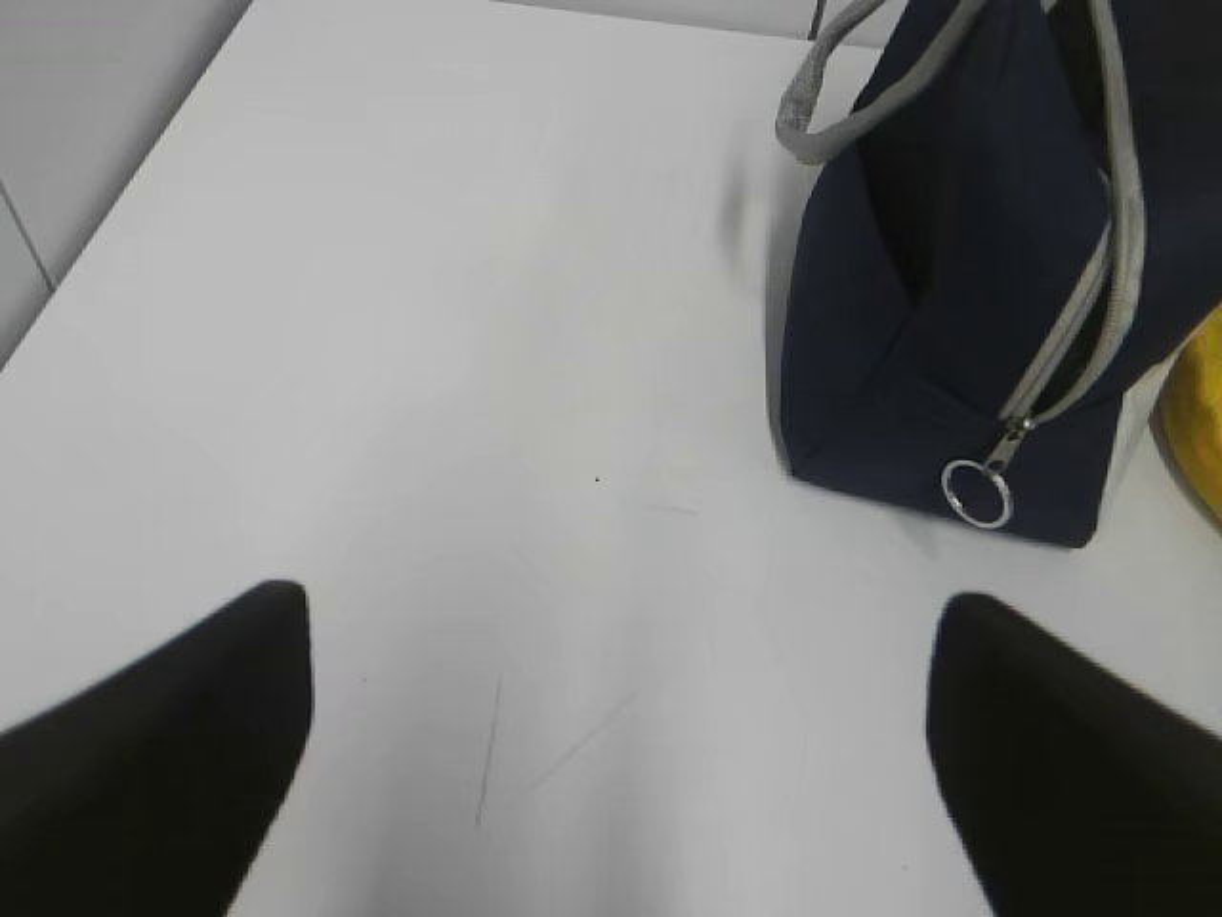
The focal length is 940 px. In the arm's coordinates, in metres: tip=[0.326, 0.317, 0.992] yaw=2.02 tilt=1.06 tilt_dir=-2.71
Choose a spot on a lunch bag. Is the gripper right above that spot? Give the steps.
Lunch bag: at (955, 285)
Spot straight below the gripper: below the picture
Error right in the picture ~ 0.121 m
Error up in the picture ~ 0.196 m
Picture right, in the arm's axes = (cos(yaw), sin(yaw)) = (cos(2.02), sin(2.02)) = (-0.434, 0.901)
Picture up, in the arm's axes = (-sin(yaw), cos(yaw)) = (-0.901, -0.434)
Move = error right * picture right + error up * picture up = 0.121 * (-0.434, 0.901) + 0.196 * (-0.901, -0.434) = (-0.229, 0.024) m
Target = tip + move = (0.326, 0.317) + (-0.229, 0.024) = (0.097, 0.341) m
Length of the move = sqrt((-0.229)**2 + 0.024**2) = 0.230 m
Lined up (within 0.02 m)? 0.230 >= 0.02, so no
